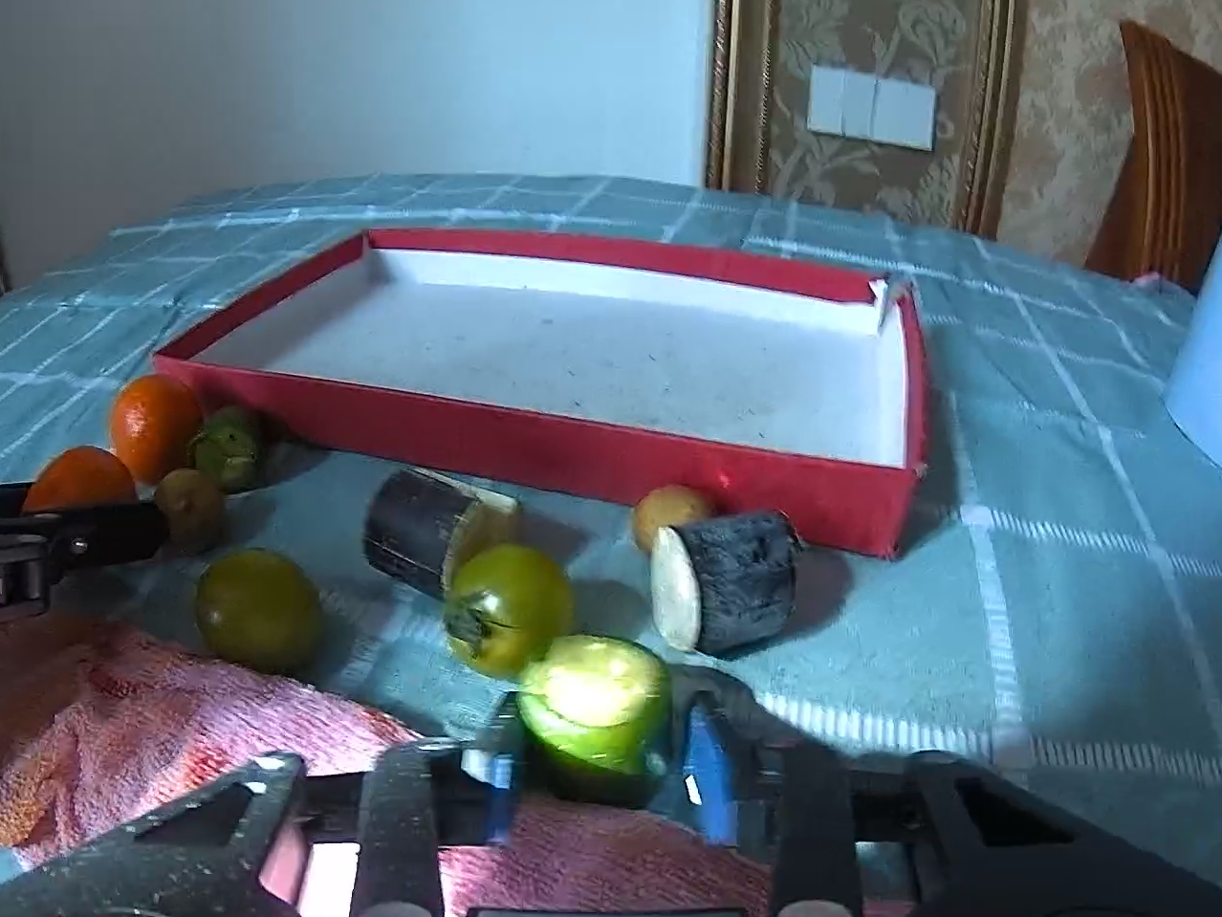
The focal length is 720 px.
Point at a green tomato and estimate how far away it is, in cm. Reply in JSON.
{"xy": [510, 599], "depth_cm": 16.6}
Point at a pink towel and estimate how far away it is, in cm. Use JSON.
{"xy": [58, 724], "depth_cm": 13.6}
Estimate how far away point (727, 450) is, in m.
0.208
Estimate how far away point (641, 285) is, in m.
0.371
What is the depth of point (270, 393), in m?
0.250
